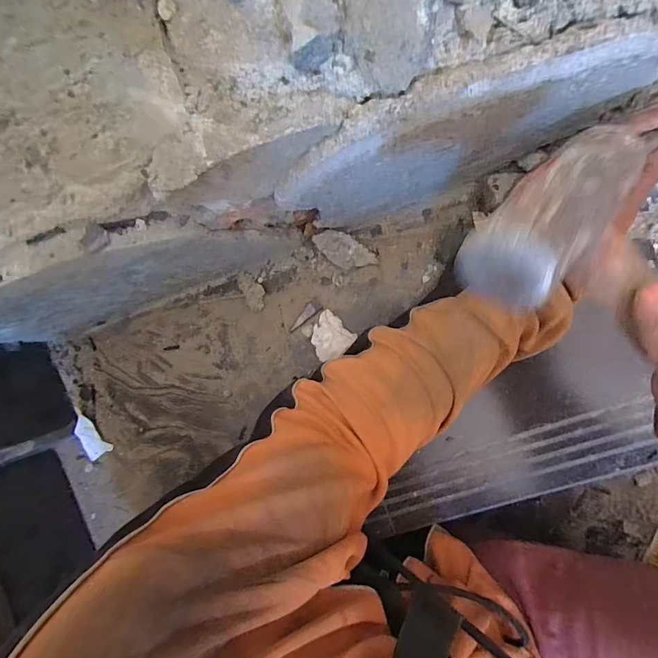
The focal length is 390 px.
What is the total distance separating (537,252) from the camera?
0.145m

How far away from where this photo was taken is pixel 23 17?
23.7cm

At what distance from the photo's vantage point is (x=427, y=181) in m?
0.314

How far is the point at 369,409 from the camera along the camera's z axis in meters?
0.301

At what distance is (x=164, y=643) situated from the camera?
0.138m

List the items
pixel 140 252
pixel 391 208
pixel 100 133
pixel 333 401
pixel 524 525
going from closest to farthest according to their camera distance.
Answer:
pixel 100 133
pixel 140 252
pixel 333 401
pixel 391 208
pixel 524 525

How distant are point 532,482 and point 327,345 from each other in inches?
8.95

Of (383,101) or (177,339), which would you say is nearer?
(383,101)

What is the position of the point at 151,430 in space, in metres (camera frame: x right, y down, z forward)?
(-0.184, 0.106, 0.410)

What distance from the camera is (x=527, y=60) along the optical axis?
7.71 inches

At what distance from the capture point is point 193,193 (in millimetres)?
240

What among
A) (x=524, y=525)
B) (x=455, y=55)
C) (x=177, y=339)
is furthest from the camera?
(x=524, y=525)

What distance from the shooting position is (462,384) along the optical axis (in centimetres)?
30.8

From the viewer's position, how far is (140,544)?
0.173 m

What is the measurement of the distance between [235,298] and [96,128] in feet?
0.630

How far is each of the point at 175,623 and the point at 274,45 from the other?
267mm

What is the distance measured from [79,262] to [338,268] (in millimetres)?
211

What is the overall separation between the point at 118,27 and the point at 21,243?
5.36 inches

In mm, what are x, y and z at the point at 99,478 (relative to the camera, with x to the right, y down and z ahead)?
(-244, 160, 419)

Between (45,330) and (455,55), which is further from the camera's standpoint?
(45,330)

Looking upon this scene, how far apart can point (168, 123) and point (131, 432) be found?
321 millimetres

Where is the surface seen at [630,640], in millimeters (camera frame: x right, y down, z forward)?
(260, 268, 333)
